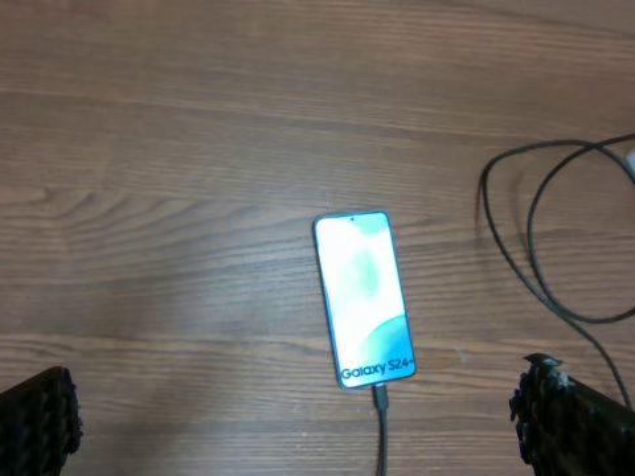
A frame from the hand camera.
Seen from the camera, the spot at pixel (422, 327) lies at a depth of 0.422 m.
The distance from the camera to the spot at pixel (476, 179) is 0.467 m.
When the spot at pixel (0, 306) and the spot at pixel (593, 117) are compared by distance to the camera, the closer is the spot at pixel (0, 306).
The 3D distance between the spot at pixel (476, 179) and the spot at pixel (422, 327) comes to 0.168 m.
